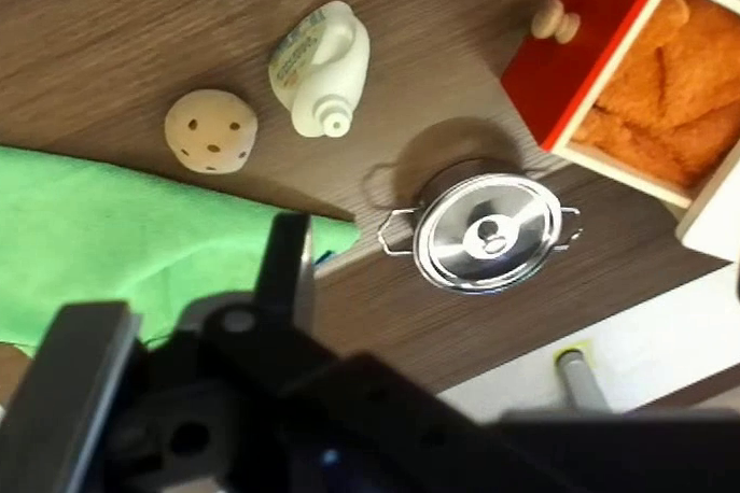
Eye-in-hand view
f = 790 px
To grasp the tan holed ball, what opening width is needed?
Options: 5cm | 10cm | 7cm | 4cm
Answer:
5cm
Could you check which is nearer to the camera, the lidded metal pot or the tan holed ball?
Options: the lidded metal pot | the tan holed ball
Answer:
the tan holed ball
